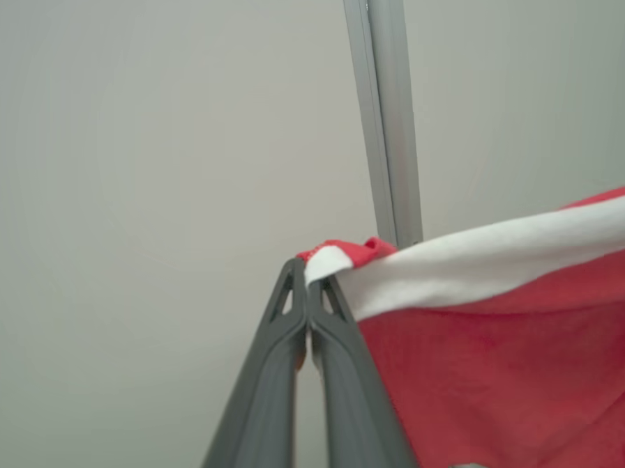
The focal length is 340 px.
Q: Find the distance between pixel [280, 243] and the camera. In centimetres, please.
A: Around 40.5 centimetres.
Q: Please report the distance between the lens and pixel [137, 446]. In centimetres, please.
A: Approximately 40.4 centimetres.
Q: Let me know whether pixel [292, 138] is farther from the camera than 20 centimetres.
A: yes
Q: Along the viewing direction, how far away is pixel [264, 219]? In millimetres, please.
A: Estimated at 390 millimetres.
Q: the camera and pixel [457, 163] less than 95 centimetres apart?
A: yes
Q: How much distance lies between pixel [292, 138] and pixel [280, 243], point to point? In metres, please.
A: I get 0.120 metres.
